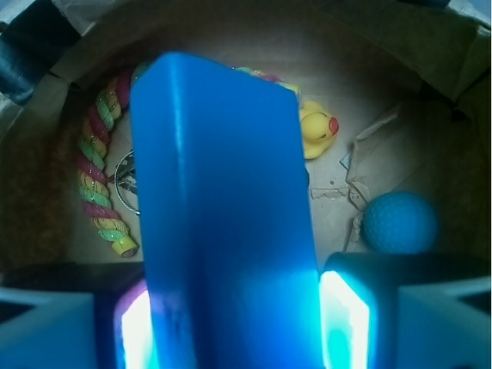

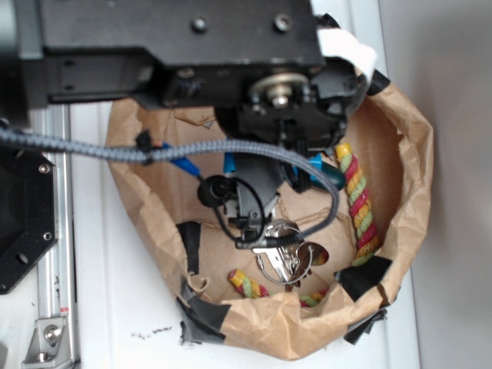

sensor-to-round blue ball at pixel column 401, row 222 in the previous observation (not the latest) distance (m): 0.14
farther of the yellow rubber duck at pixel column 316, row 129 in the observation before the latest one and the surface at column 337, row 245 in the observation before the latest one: surface at column 337, row 245 in the observation before the latest one
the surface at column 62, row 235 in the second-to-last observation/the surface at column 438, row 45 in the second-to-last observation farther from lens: surface at column 62, row 235 in the second-to-last observation
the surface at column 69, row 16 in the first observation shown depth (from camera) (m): 0.09
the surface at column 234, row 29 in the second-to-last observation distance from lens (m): 0.15
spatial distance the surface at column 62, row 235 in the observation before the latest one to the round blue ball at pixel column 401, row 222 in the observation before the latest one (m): 0.22
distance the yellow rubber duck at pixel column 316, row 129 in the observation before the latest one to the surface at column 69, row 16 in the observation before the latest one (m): 0.13
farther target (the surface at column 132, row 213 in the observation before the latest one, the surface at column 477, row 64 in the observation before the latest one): surface at column 132, row 213 in the observation before the latest one
